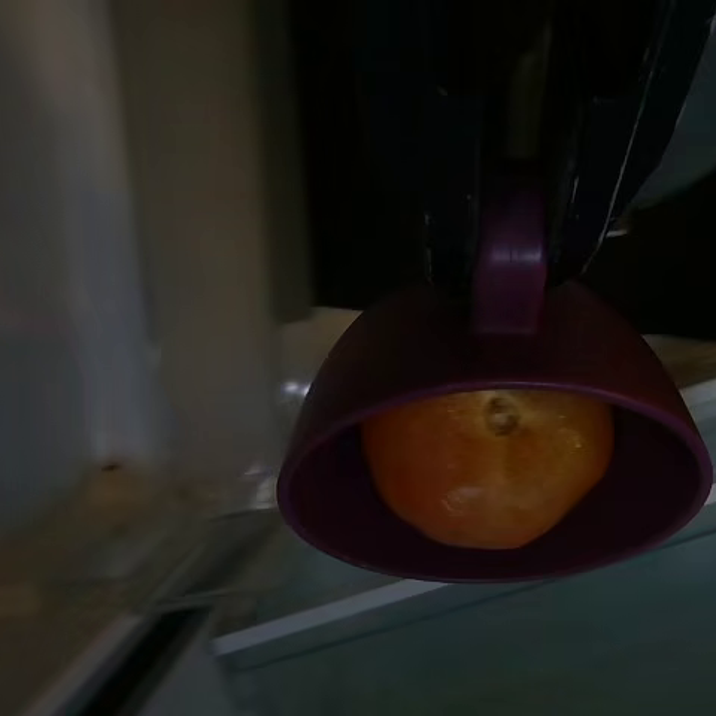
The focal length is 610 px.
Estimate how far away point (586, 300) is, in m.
0.105
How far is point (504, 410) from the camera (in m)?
0.108
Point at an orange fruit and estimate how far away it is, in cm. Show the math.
Location: (482, 469)
Edges: (370, 469), (604, 469)
Size in pixels = 604 - 370 = 234 px
Actual size ≈ 4.6 cm
Depth = focal length × actual size / size in pixels = 610 × 4.6 / 234 = 12.0 cm
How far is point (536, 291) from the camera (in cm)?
8.1
